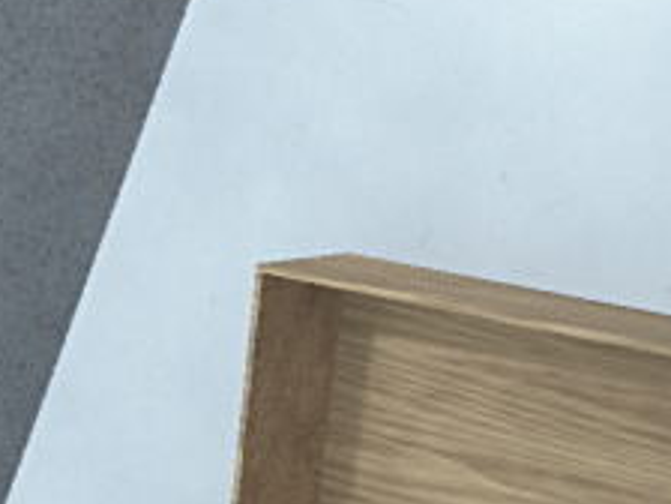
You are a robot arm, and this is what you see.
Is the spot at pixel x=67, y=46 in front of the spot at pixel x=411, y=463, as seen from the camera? No.
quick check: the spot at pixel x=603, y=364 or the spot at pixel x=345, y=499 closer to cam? spot at pixel x=603, y=364
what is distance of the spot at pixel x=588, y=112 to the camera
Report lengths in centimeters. 27.5
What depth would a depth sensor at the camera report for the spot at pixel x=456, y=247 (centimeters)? 29.7
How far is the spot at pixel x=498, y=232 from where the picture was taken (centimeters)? 29.0
